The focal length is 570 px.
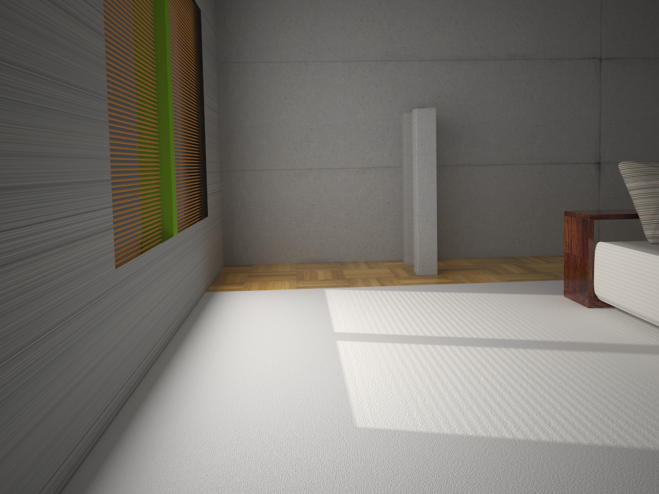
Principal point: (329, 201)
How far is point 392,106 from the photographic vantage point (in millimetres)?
6554

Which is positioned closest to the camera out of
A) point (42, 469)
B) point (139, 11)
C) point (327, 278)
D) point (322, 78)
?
point (42, 469)

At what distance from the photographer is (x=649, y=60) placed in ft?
22.0

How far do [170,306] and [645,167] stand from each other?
11.8 feet

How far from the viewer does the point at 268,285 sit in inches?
214

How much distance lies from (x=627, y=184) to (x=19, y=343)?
163 inches

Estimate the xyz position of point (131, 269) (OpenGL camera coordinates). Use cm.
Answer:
(-101, -35, -291)

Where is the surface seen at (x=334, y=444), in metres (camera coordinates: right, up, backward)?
(0.02, -0.99, -2.31)

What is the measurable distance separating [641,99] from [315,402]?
5899 mm

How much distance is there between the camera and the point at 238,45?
21.0 feet

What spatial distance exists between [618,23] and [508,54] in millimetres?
1350

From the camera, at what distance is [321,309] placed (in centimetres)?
447

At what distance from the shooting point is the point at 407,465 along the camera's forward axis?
2.14 m

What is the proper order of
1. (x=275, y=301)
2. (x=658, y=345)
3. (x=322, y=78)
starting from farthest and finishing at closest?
1. (x=322, y=78)
2. (x=275, y=301)
3. (x=658, y=345)

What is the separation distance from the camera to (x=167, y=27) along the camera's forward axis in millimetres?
3863

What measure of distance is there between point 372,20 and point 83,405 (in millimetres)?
5328

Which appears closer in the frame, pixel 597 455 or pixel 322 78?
pixel 597 455

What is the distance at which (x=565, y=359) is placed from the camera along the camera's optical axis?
128 inches

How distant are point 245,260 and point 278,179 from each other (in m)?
1.01

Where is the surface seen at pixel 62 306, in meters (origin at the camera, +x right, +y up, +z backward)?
(-0.96, -0.38, -2.05)

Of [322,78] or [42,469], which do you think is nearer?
[42,469]

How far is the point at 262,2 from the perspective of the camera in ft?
21.0

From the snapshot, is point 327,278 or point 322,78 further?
point 322,78
